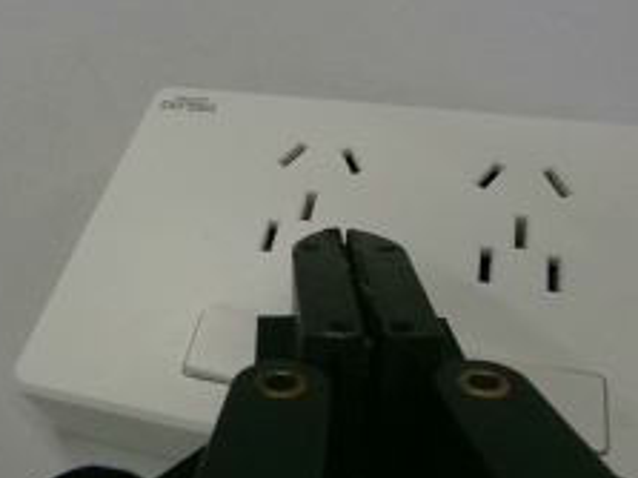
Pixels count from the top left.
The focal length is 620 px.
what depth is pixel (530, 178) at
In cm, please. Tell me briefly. Seen from the camera, pixel (530, 178) lies at a depth of 13 centimeters.
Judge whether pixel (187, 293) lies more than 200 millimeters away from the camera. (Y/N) N
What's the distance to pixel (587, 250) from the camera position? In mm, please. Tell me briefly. Looking through the camera, pixel (587, 250) is about 124 millimeters away.
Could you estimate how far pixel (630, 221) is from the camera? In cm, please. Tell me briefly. From the lens, pixel (630, 221) is about 13 centimeters away.
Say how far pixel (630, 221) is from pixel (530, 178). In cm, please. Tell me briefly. Pixel (630, 221) and pixel (530, 178) are 2 centimeters apart.
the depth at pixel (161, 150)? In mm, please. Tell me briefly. Pixel (161, 150) lies at roughly 148 millimeters from the camera.
